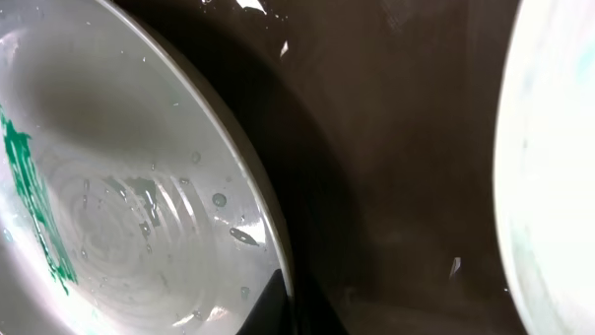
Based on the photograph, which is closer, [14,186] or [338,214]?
[338,214]

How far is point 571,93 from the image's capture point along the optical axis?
6.4 cm

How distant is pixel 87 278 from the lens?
0.147m

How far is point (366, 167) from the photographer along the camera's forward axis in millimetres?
86

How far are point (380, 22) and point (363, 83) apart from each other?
14 millimetres

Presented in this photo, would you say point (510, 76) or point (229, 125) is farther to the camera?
point (229, 125)

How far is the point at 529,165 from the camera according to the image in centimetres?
7.1

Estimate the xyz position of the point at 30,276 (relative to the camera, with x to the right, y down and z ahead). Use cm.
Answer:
(-13.8, 5.6, 16.2)

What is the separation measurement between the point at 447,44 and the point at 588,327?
7.4 cm

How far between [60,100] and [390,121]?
0.118m

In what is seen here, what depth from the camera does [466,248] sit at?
82 millimetres

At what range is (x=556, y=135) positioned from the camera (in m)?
0.067

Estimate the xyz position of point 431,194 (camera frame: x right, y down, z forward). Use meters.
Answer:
(0.034, 0.007, 0.081)

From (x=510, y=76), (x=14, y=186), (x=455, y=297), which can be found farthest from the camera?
(x=14, y=186)

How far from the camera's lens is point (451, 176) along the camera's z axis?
3.05 inches

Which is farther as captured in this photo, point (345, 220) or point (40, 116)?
point (40, 116)

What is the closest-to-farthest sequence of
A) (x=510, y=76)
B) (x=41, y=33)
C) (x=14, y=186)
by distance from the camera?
1. (x=510, y=76)
2. (x=41, y=33)
3. (x=14, y=186)

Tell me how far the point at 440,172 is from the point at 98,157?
4.64 inches

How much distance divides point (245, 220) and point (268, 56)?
5.1cm

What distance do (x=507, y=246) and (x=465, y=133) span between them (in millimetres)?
30

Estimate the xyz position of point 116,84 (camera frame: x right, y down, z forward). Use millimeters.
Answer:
(-60, -28, 104)

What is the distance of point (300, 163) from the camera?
0.303 feet

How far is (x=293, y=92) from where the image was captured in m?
0.087
